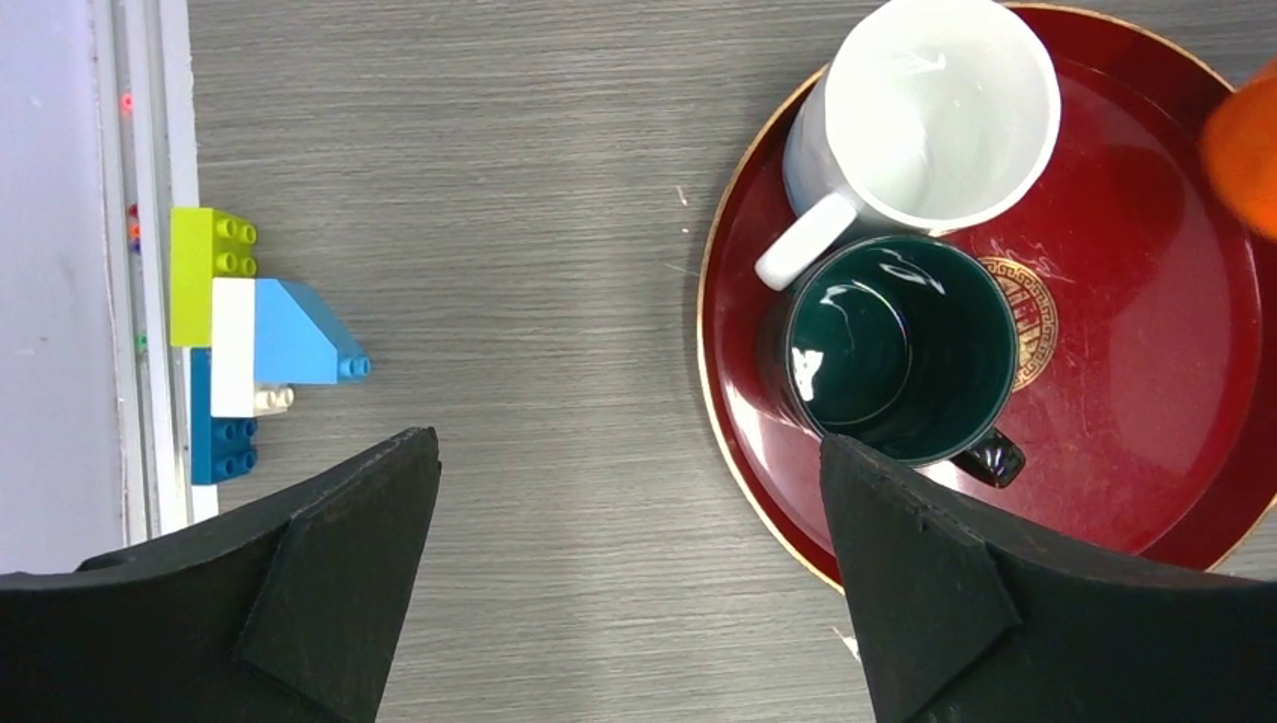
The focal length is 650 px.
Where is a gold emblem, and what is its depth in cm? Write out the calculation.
Pixel: (1026, 292)
Edges: (1011, 259), (1041, 373)
Apparent size = sqrt((1041 - 1011)**2 + (373 - 259)**2) = 118 px
True size ~ 6.0 cm
Distance from the camera = focal length * true size / apparent size = 650 * 6.0 / 118 = 33.1 cm
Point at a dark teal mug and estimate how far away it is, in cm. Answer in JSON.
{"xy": [889, 342], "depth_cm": 31.8}
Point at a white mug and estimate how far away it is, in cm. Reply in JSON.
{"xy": [919, 143], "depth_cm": 31.9}
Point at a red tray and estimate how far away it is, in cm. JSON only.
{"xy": [1137, 277], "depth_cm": 32.9}
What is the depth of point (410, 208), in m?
0.327
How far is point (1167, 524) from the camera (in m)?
0.331
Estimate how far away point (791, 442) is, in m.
0.330
